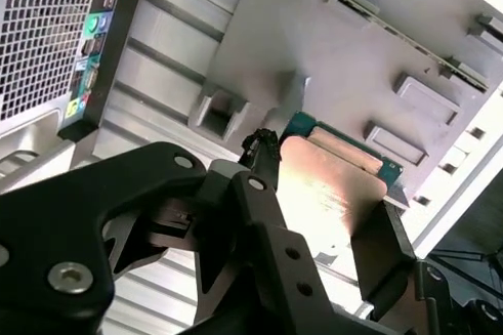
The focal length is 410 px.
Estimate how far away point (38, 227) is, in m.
0.071
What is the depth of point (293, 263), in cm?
8.6
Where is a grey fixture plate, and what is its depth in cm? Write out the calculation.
Pixel: (290, 28)
Opposite edges: (227, 32), (485, 100)
Span in pixels = sqrt((485 - 227)^2 + (100 - 32)^2) = 267 px
Real span ≈ 22.2 cm
Distance = focal length * real span / span in pixels = 410 * 22.2 / 267 = 34.1 cm
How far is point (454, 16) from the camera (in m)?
0.312
